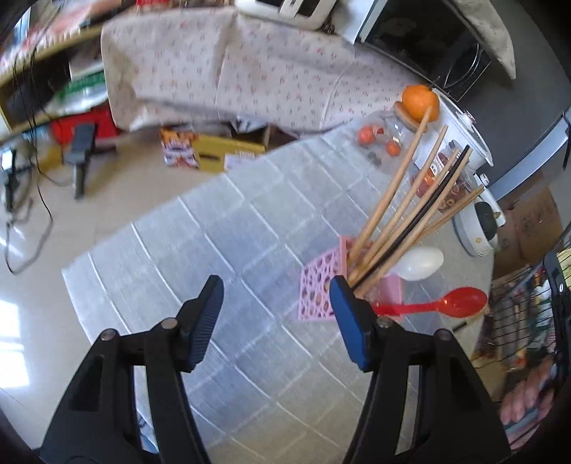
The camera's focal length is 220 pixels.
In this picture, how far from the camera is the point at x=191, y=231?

~9.8 inches.

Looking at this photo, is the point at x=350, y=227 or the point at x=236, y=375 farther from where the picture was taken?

The point at x=350, y=227.

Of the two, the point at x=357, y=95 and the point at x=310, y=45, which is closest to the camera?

The point at x=310, y=45.

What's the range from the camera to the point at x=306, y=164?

~13.7 inches.

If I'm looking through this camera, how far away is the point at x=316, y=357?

~8.9 inches.

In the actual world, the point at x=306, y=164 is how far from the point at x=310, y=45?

~12.2 inches.

